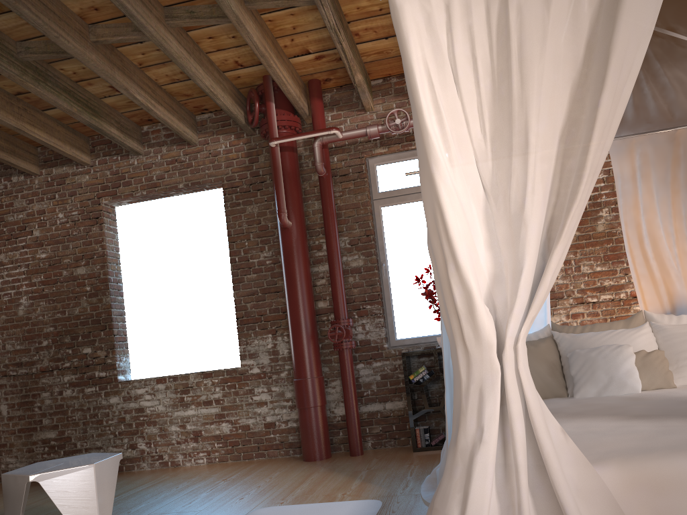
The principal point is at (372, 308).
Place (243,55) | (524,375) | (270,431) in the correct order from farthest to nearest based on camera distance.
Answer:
(270,431)
(243,55)
(524,375)

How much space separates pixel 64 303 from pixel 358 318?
9.96 ft

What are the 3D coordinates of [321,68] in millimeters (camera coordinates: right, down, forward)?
(-463, -2099, 5173)

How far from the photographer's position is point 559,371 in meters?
3.61

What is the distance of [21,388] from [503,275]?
5861mm

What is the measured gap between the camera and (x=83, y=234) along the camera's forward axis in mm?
5971

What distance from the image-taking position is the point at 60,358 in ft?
19.5

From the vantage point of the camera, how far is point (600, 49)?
1.75 metres

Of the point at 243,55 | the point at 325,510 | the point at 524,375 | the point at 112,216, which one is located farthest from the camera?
the point at 112,216

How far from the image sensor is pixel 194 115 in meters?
5.76

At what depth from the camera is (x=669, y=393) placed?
10.2 feet

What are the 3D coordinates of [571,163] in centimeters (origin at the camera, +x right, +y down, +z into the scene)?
(61, -44, 181)

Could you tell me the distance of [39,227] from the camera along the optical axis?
6.06 m

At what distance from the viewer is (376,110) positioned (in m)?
5.47

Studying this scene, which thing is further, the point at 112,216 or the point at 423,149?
the point at 112,216

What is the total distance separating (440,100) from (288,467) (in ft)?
12.7

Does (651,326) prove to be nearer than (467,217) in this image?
No

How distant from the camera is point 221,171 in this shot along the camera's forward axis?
572cm

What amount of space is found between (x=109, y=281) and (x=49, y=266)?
693 mm

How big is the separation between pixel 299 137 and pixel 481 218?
3501mm

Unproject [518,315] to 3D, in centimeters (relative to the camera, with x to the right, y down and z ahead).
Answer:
(43, 2, 176)

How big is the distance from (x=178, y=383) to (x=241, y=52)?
306 centimetres

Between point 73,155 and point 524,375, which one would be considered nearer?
point 524,375
